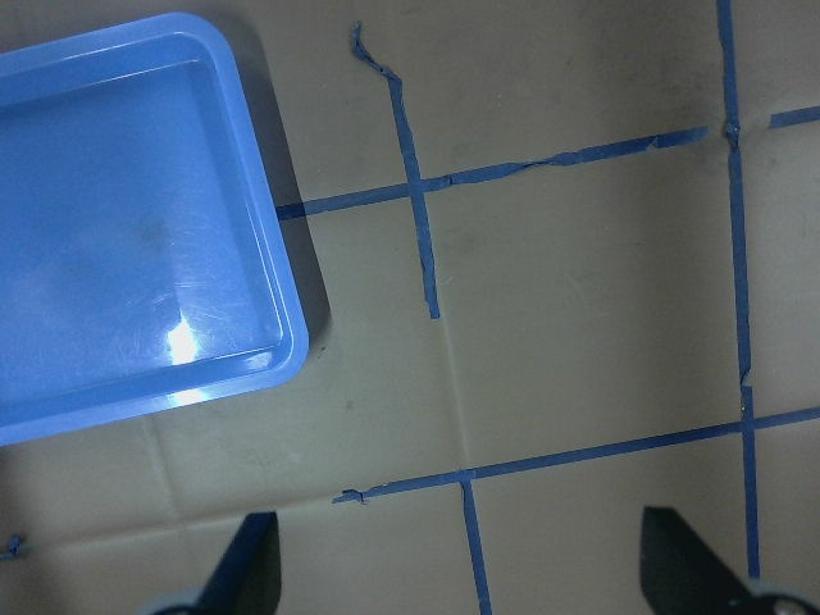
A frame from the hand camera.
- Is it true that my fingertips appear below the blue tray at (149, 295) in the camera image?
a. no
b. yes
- b
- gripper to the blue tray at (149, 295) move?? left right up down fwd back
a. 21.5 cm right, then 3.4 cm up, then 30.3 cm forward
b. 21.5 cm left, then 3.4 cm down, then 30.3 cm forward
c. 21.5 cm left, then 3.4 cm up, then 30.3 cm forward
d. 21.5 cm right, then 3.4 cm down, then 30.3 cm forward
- c
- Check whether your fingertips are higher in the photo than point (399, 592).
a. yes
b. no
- a
